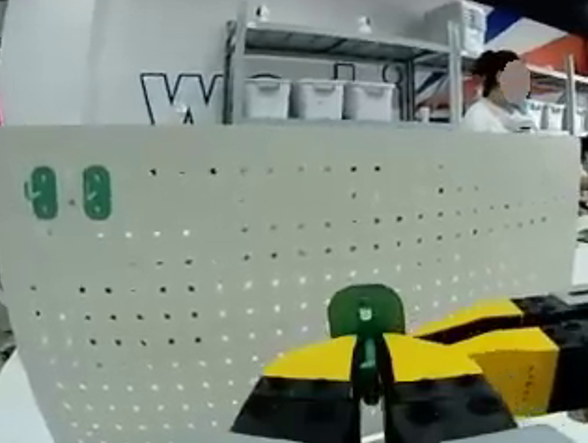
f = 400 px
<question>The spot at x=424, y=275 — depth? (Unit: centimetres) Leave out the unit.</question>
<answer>40.9</answer>
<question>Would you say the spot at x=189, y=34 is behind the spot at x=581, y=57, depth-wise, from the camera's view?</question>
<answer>no</answer>
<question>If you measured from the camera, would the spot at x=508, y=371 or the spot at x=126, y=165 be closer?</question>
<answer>spot at x=508, y=371</answer>
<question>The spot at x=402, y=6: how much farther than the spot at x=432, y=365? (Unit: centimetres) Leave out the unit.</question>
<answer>280.5</answer>
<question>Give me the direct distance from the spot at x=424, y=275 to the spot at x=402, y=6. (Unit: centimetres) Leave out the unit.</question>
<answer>319.7</answer>
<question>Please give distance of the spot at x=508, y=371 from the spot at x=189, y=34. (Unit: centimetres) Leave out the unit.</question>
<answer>285.3</answer>
